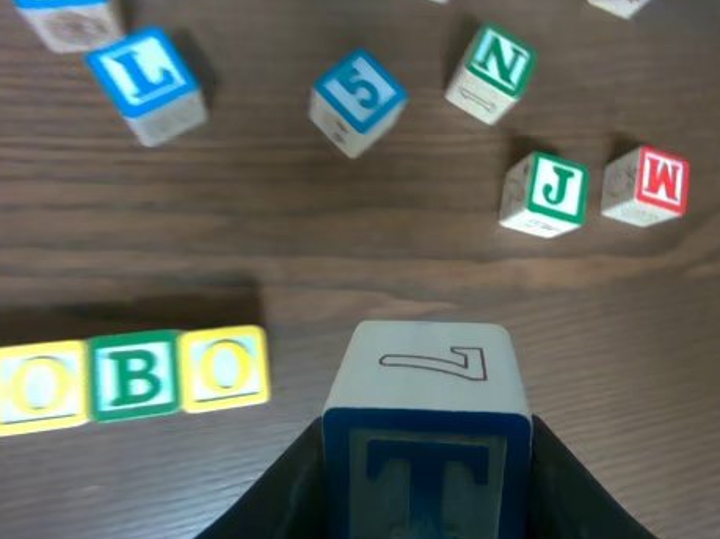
Please identify which of pixel (549, 264) and pixel (192, 94) is nearest the camera. Answer in JSON.

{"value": "pixel (192, 94)"}

Would you say pixel (206, 484) or pixel (706, 317) is farther from the camera? Answer in JSON.

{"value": "pixel (706, 317)"}

need distance pixel (87, 508) to pixel (192, 94)
Give it in inches. A rough figure will do. Answer in JSON.

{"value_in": 7}

Depth to pixel (556, 325), please. Give it in inches. A rough figure will do. Answer in JSON.

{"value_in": 10}

